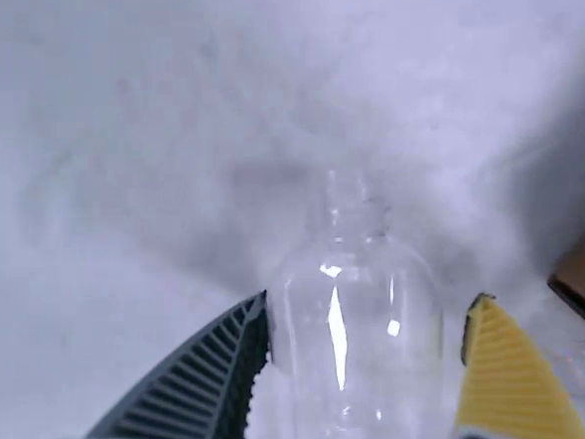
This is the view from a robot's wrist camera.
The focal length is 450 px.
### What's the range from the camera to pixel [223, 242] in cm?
Measured from the camera, pixel [223, 242] is 13.0 centimetres away.

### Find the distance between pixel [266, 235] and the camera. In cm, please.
From where the picture was taken, pixel [266, 235] is about 13.0 centimetres away.

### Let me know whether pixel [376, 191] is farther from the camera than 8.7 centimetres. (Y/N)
Y

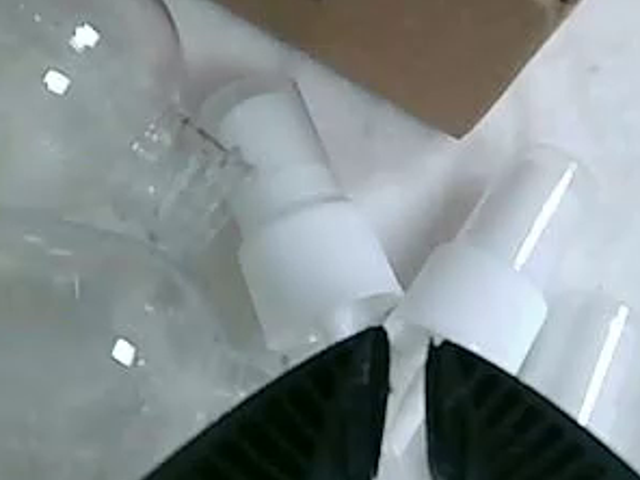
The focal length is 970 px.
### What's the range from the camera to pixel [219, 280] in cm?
Measured from the camera, pixel [219, 280] is 16.3 centimetres away.

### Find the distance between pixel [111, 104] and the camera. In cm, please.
From where the picture was taken, pixel [111, 104] is about 17.0 centimetres away.

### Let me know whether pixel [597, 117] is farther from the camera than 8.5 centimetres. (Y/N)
Y

